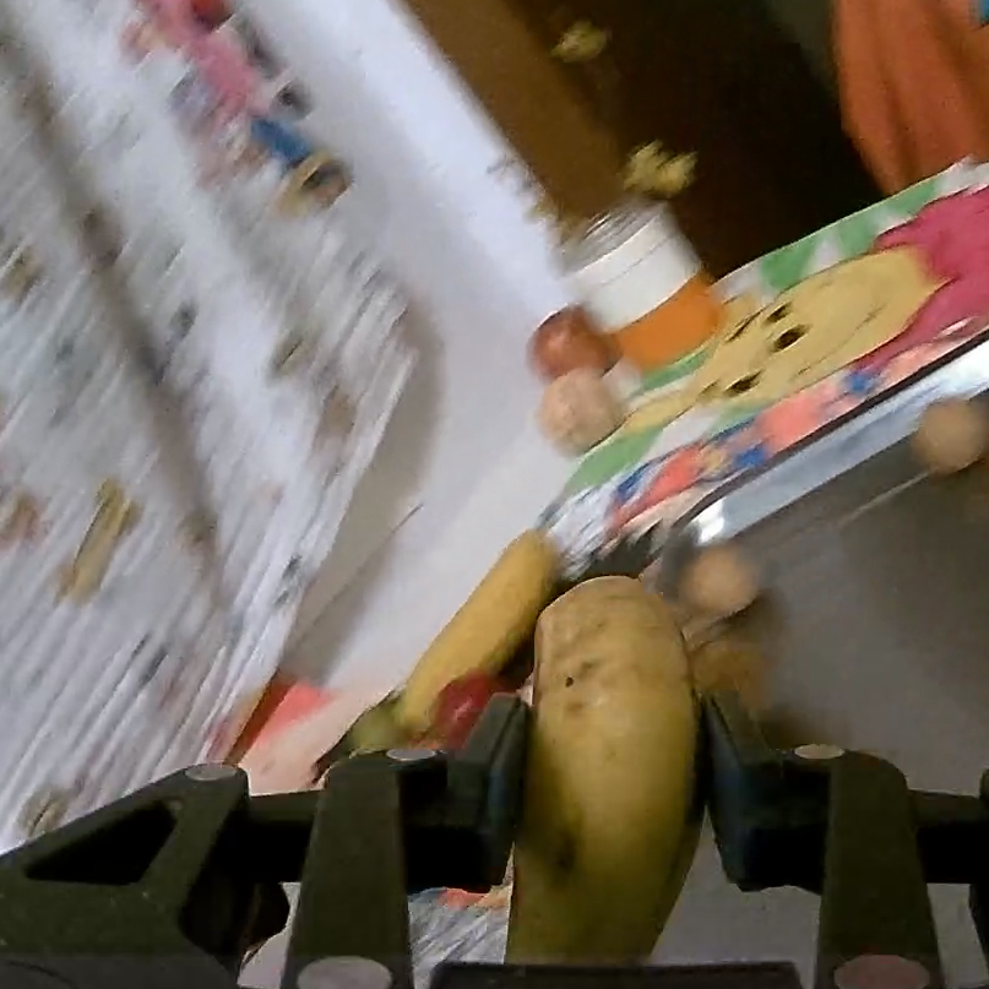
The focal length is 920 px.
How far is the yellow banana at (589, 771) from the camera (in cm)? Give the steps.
Actual span ≈ 2.3 cm
Endpoints: (528, 765), (696, 783)
Span in the image = √((696 - 528)² + (783 - 765)²) = 169 px
Depth = focal length · actual span / span in the image = 920 · 2.3 / 169 = 12.5 cm
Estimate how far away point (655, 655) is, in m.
0.13
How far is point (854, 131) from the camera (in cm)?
79.1
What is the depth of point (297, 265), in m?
0.57
